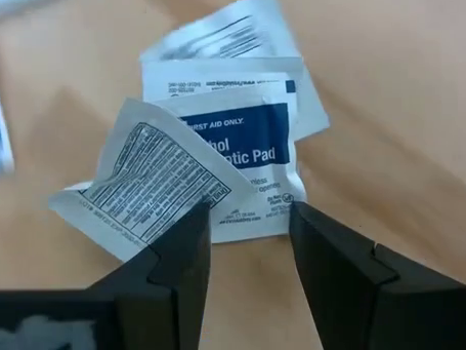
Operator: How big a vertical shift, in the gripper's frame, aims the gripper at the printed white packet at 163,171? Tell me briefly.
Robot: Move 1.5 centimetres up.
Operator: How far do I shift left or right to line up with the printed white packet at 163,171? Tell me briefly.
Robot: Close to 3.1 centimetres to the left.
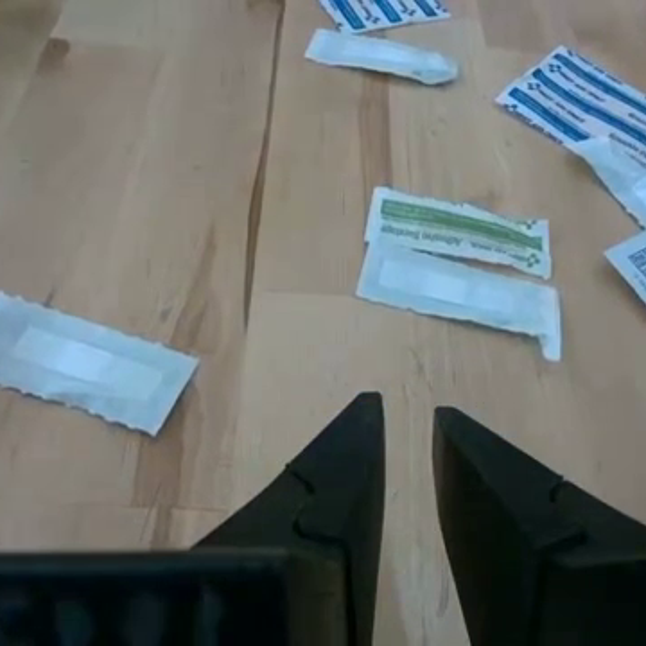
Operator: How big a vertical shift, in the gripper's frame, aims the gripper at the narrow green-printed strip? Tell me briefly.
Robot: Move 2.6 centimetres up.
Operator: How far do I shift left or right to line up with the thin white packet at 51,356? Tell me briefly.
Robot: Close to 9.0 centimetres to the left.
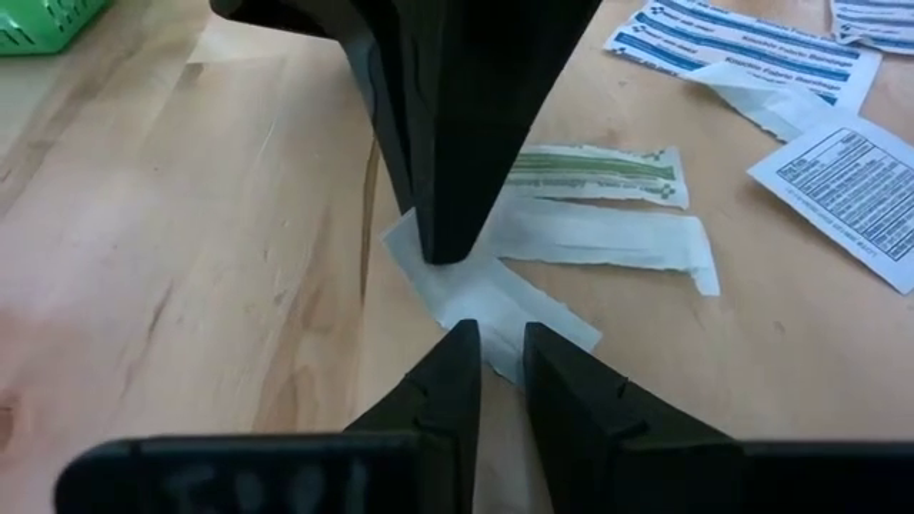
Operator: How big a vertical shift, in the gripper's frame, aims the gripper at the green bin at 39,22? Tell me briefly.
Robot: Move 8.4 centimetres up.
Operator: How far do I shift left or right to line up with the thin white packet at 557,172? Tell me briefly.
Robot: Close to 2.0 centimetres to the right.
